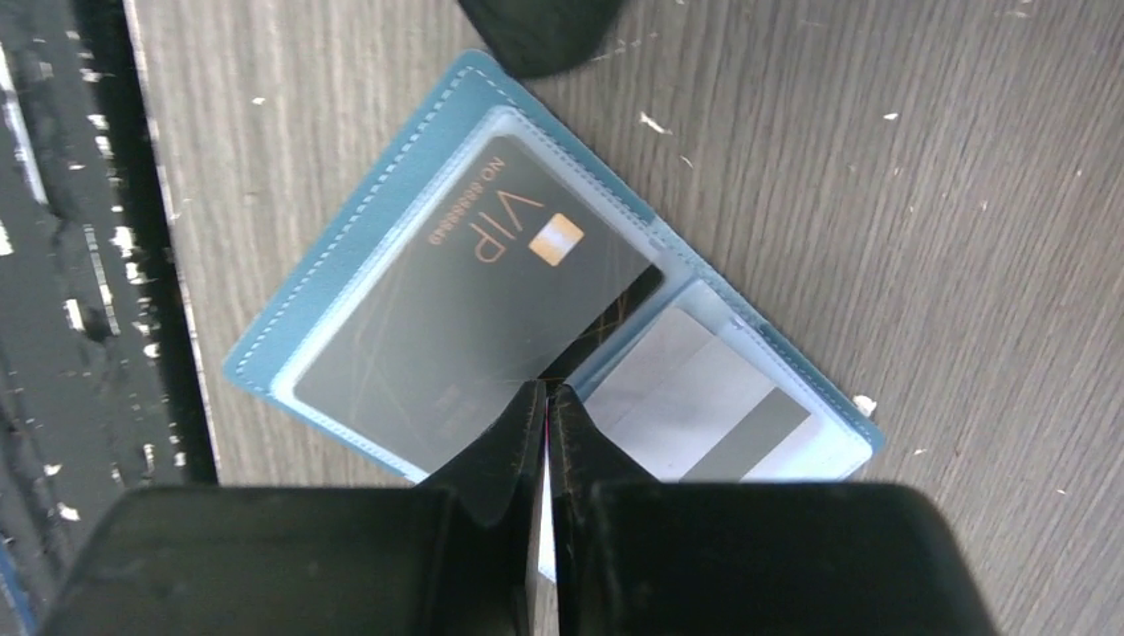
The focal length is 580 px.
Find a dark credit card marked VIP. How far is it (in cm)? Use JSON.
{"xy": [513, 268], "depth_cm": 13.8}
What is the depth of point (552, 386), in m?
0.150
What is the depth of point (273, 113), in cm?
13.0
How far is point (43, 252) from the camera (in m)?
0.140
